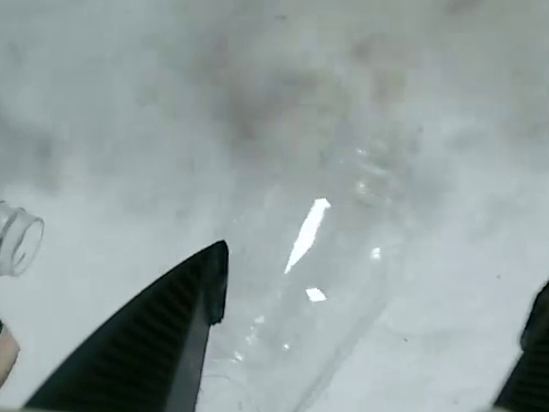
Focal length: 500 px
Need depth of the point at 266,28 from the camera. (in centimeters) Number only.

12.8

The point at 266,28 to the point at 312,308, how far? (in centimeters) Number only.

9.2

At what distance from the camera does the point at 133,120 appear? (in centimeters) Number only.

14.3

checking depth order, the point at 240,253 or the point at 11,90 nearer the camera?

point at 11,90

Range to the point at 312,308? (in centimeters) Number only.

17.0

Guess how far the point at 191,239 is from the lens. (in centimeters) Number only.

16.0

